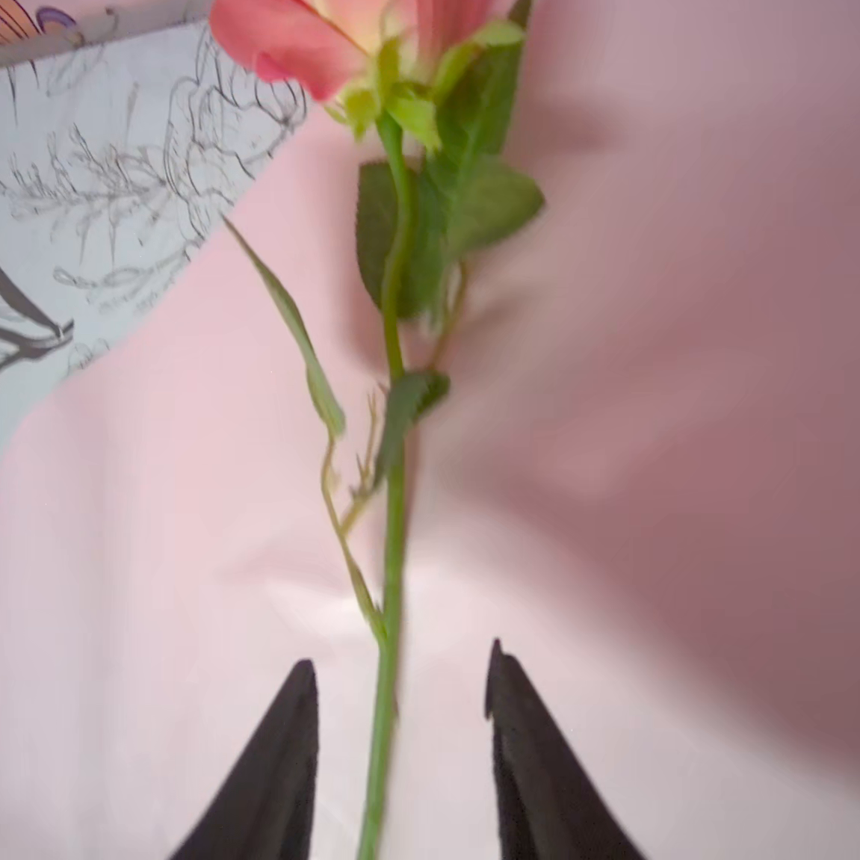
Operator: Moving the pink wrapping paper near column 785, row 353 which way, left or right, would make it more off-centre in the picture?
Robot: right
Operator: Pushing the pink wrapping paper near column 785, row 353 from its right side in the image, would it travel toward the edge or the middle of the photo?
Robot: the middle
